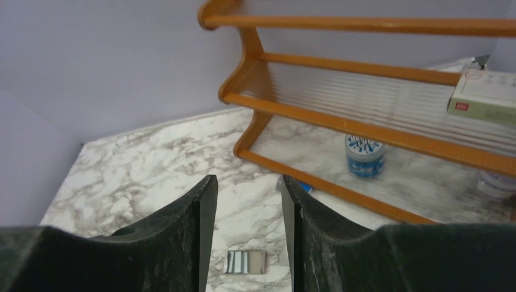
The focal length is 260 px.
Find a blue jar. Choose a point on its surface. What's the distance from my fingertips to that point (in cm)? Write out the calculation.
Where the fingertips would meet: at (250, 181), depth ≈ 14.9 cm
Blue jar: at (364, 150), depth ≈ 42.6 cm
Ahead = object depth - fingertip depth = 42.6 - 14.9 = 27.7 cm
Right of the fingertips ≈ 17.6 cm
Down from the fingertips ≈ -1.4 cm
Distance = sqrt(ahead^2 + right^2 + down^2) = sqrt(27.7^2 + 17.6^2 + (-1.4)^2) = 32.8 cm
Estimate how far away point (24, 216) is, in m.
0.72
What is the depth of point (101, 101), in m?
0.74
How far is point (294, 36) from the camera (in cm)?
53.3
